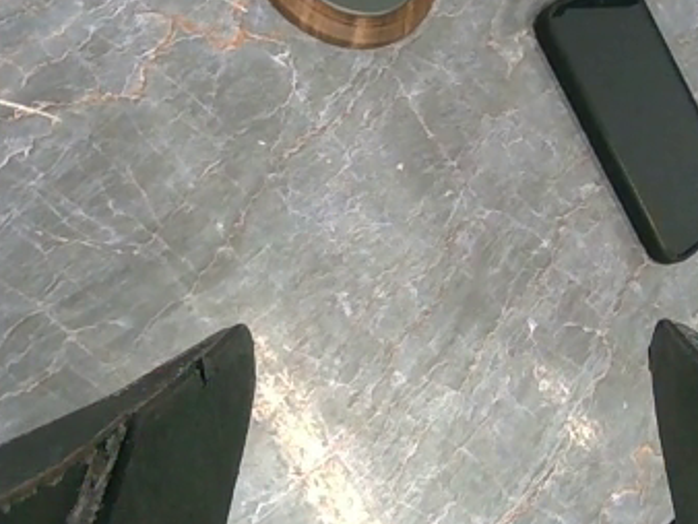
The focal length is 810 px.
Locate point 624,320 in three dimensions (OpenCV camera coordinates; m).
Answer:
(0.139, 0.030, 0.396)

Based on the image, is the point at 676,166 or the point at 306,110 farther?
the point at 676,166

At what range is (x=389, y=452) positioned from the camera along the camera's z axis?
336 millimetres

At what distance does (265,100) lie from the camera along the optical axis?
340mm

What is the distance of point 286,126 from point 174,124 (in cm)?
4.5

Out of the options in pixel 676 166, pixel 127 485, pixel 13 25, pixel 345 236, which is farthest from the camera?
pixel 676 166

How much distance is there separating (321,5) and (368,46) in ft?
0.09

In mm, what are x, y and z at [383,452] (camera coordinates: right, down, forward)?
(15, 78, 336)

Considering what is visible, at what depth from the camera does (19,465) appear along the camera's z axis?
90 millimetres

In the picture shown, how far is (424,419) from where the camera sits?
34.5cm

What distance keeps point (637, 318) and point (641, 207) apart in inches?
2.26

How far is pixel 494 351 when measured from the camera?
1.194 ft

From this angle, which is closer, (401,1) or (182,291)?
(182,291)

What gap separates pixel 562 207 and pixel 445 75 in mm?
88

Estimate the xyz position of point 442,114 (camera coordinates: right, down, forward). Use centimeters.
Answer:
(4.4, -6.9, 37.3)

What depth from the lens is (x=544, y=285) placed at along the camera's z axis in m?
0.38

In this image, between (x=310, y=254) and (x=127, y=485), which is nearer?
(x=127, y=485)

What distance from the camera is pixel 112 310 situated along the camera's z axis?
0.998 feet

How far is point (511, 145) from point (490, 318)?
0.282 feet

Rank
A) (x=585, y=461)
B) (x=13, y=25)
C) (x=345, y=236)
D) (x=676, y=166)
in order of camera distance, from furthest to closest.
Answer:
(x=676, y=166) → (x=585, y=461) → (x=345, y=236) → (x=13, y=25)

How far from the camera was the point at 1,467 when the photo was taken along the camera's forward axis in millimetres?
89

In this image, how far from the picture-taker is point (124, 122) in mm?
316
